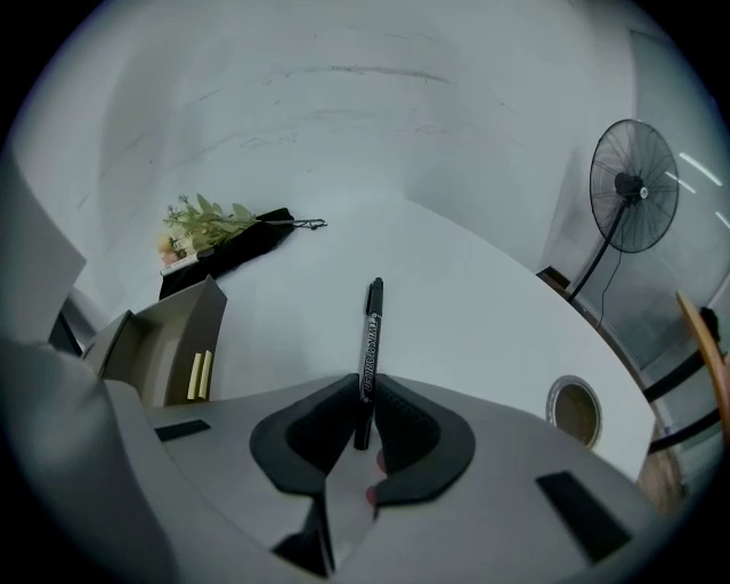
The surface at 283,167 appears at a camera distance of 0.29 meters.
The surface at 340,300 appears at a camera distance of 0.18 meters.
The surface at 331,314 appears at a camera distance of 0.17 meters.
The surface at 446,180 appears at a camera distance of 0.43 meters.
